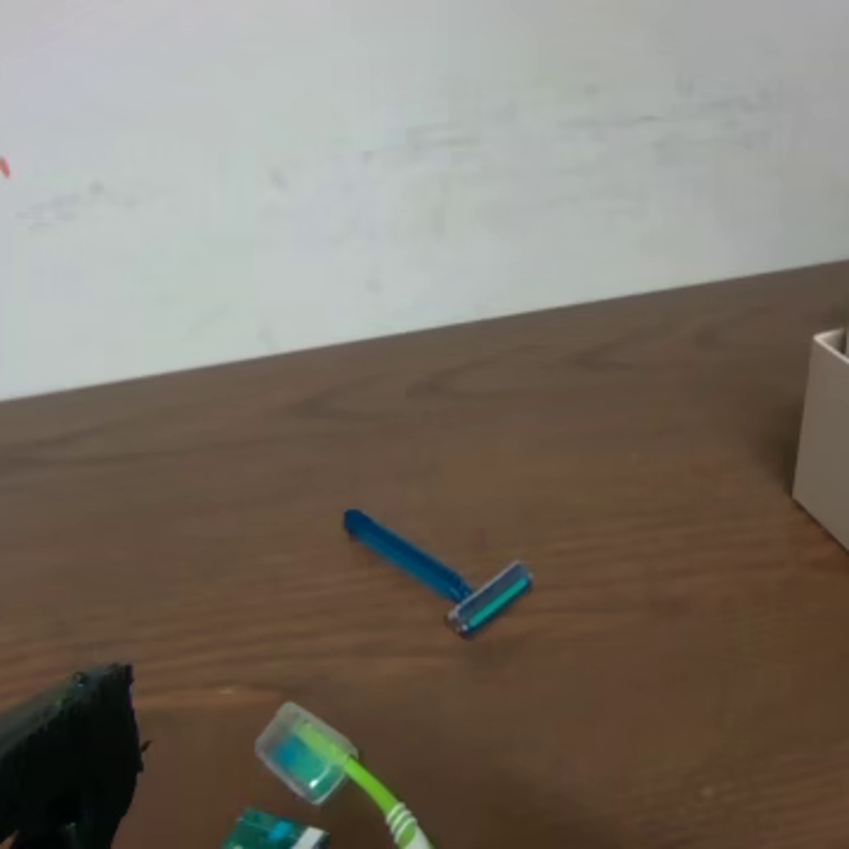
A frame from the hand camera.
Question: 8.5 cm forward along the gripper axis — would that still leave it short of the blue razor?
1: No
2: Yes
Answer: 2

